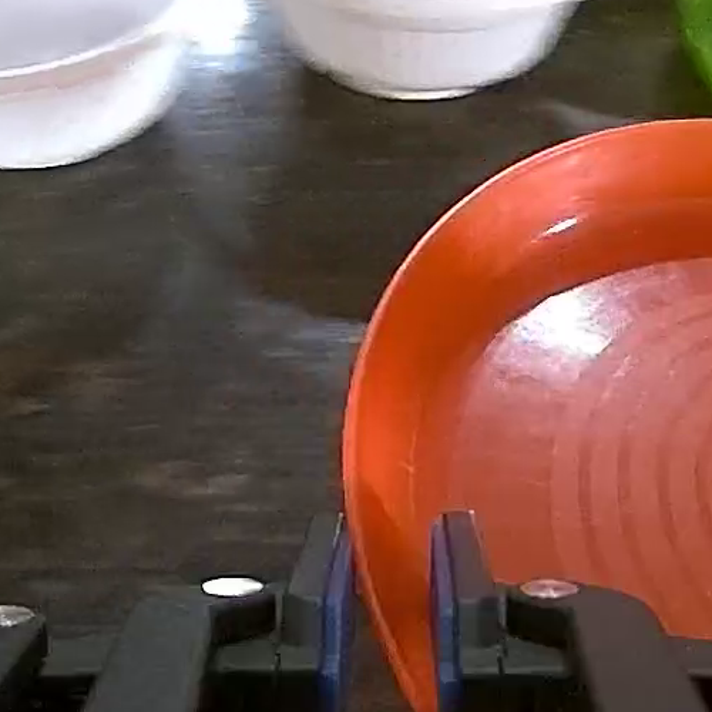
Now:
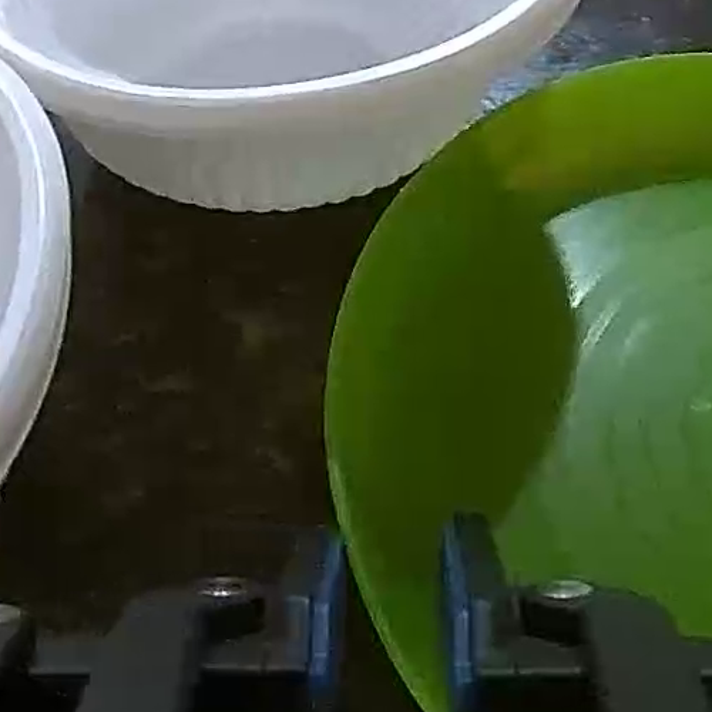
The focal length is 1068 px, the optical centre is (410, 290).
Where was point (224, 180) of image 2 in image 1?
out of view
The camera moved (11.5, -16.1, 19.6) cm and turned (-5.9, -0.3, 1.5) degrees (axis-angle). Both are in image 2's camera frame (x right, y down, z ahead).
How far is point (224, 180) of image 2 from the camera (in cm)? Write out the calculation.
Same point in image 1: out of view, so can't triangulate
Depth by eye ≈ 19.6 cm
